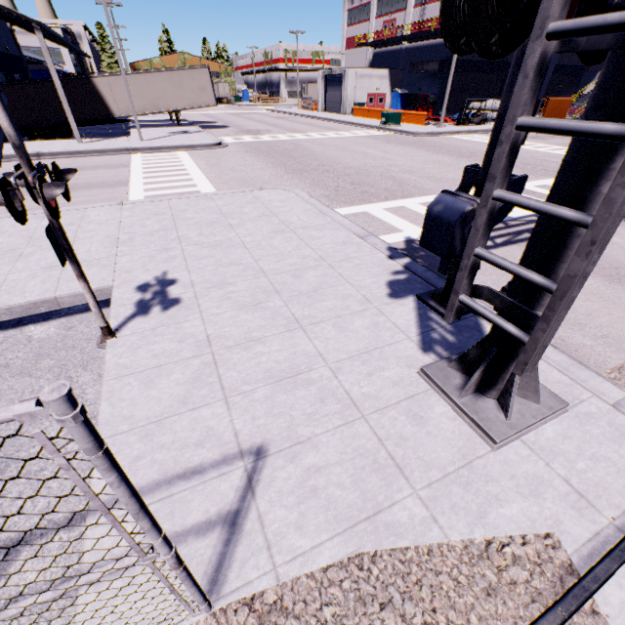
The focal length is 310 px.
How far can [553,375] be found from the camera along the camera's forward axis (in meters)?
3.73

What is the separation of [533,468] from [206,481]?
9.53 ft

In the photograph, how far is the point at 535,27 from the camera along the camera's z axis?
1881 mm

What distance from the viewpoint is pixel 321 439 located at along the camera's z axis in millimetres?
3025

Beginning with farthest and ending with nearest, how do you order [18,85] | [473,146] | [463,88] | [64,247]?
[463,88] > [18,85] > [473,146] > [64,247]

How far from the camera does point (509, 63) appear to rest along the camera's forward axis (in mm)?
36062

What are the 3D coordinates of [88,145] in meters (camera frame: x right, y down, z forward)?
(-12.99, -9.65, 18.11)

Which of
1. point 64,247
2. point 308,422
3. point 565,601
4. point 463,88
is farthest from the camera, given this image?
point 463,88

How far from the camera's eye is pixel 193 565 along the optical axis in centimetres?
222

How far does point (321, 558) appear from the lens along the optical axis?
2.26 metres

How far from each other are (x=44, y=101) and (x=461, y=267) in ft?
107

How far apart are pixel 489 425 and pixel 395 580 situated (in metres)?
1.65

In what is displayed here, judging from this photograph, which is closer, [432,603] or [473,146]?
[432,603]

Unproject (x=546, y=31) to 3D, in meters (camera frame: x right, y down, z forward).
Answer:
(1.39, -1.67, 1.85)

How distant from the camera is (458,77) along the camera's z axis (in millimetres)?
35781

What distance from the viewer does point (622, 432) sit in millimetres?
3113

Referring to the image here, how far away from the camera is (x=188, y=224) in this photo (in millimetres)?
7812

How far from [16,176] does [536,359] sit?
4780mm

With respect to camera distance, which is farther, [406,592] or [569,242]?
[569,242]

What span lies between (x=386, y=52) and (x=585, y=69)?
89.4 ft

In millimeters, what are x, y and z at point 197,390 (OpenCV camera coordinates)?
(-1291, 873, 3516)

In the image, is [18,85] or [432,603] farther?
[18,85]

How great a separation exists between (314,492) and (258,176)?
1314 cm
